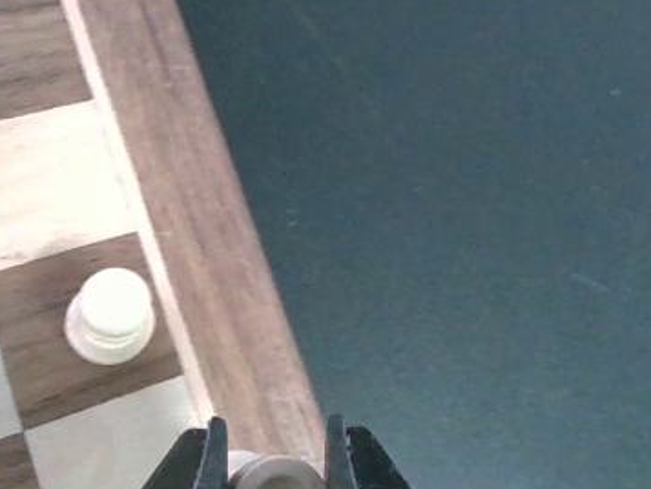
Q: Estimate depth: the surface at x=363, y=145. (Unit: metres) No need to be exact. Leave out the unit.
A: 0.19
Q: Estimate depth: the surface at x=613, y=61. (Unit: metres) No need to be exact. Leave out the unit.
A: 0.23
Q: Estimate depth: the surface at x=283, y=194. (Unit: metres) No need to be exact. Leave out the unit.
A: 0.18
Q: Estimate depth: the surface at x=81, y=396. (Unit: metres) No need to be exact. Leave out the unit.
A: 0.13
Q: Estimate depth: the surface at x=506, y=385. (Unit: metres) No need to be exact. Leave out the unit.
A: 0.19
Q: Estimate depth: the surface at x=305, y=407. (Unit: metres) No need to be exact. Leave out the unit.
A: 0.14
